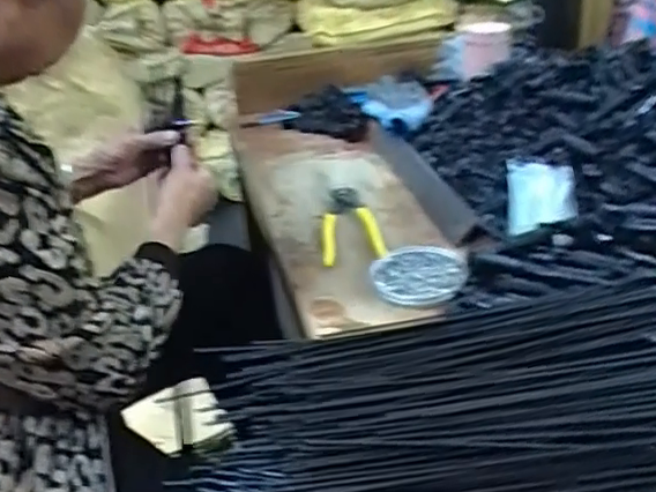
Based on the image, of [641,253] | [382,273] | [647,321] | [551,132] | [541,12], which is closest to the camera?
[647,321]

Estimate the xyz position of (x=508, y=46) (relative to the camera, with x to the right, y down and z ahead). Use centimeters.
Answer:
(28.1, -31.0, 109.4)

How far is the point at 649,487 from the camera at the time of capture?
1.253 feet

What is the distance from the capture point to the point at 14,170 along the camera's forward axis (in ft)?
1.826

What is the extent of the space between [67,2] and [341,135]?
1.472 ft

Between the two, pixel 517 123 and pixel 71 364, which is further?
pixel 517 123

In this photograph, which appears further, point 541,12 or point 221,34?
point 221,34

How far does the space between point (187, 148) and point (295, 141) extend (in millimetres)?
166

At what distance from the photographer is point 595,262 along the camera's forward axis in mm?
615

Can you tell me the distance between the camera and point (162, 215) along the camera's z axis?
3.033 ft

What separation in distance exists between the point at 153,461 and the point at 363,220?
34.1 centimetres

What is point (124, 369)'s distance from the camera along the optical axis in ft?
2.172

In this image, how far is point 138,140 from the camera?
0.905 meters

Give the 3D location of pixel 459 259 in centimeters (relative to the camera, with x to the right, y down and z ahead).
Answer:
(12.6, 1.3, 67.4)

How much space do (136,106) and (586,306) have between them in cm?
184.4

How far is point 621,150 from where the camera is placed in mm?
739

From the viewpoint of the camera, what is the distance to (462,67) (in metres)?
1.142

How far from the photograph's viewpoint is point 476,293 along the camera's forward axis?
62.6 centimetres

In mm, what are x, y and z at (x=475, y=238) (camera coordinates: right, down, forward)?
(148, -8, 705)

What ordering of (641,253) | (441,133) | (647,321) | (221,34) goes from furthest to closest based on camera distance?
(221,34) > (441,133) > (641,253) > (647,321)

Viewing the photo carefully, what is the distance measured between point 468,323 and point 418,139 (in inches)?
17.28

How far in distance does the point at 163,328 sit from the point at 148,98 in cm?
157.8

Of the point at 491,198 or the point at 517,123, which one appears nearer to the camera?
the point at 491,198
